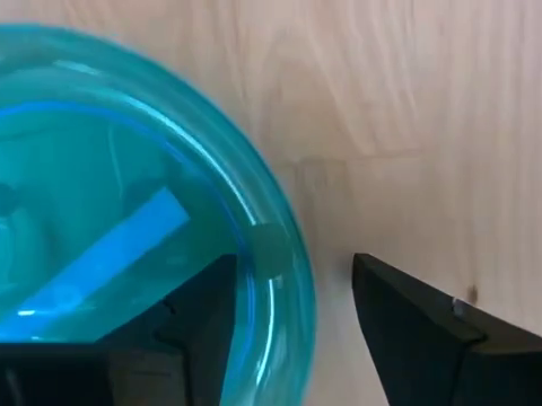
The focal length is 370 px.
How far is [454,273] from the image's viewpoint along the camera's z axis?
0.366ft

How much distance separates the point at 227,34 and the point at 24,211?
0.084 m

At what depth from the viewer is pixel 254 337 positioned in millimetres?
116

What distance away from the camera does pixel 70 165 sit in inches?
4.27

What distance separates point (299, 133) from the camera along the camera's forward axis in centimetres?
10.6

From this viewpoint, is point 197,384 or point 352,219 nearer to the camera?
point 197,384

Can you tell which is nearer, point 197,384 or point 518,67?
point 197,384

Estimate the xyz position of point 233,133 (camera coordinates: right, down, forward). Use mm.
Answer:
(-11, -20, 105)

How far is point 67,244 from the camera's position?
11.5cm

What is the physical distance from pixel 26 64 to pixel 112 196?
0.147 ft

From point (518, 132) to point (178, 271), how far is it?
10.6 centimetres

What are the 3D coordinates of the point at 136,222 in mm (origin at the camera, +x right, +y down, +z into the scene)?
(-42, 6, 111)

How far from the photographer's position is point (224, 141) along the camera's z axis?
0.105 metres

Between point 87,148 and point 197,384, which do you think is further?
point 87,148

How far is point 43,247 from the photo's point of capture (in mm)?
116

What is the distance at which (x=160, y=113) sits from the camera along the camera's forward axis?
103 millimetres

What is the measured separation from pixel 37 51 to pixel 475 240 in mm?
139
